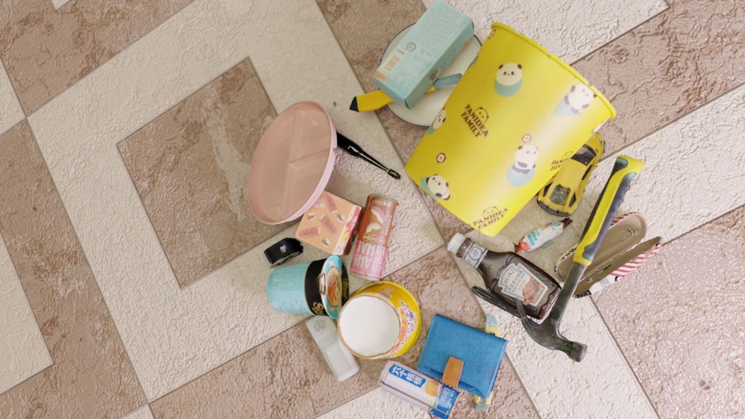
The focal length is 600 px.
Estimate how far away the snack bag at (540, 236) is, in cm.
98.1
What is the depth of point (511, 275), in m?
0.974
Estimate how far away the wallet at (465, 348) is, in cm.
100.2
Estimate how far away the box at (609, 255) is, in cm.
94.3
